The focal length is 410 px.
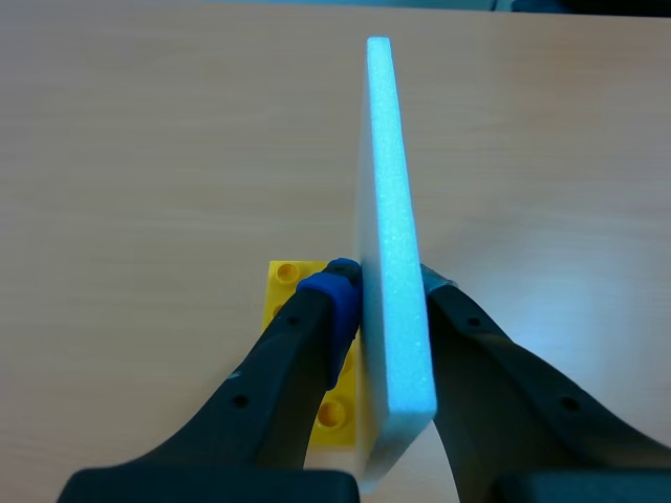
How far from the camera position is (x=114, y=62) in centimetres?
34.7

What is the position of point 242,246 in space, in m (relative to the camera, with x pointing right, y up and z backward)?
(-0.055, 0.008, -0.237)

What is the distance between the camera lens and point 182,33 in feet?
1.237

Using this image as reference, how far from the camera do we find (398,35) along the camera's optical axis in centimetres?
38.3

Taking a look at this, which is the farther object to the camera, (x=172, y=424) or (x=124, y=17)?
(x=124, y=17)

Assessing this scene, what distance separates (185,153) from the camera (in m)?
0.283

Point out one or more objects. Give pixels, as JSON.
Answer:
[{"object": "board", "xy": [388, 241]}, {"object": "yellow brick", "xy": [285, 288]}]

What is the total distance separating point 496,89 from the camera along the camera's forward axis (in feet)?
1.102

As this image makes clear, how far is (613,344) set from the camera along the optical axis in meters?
0.207

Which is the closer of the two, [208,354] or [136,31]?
[208,354]

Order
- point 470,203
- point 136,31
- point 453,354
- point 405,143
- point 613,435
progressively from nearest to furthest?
point 613,435 < point 453,354 < point 470,203 < point 405,143 < point 136,31

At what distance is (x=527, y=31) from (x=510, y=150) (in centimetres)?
18.5

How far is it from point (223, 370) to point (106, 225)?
123mm

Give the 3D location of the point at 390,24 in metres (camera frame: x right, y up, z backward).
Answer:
(0.050, 0.227, -0.395)

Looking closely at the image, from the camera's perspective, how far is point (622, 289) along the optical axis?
226mm

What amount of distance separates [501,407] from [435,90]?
0.308m

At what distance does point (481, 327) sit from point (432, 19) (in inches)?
16.01

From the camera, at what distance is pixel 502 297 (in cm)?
22.2
